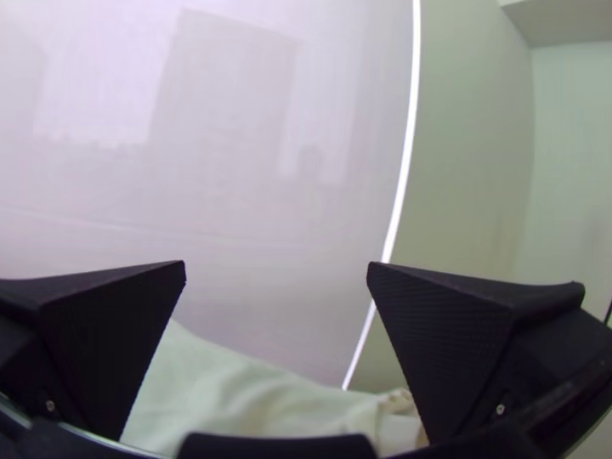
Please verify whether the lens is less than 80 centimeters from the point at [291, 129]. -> yes
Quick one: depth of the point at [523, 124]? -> 96.3 centimeters
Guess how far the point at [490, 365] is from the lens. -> 4.7 centimeters
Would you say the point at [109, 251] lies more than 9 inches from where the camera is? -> yes
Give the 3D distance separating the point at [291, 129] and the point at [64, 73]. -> 41.5 centimeters
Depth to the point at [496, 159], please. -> 87.8 centimeters
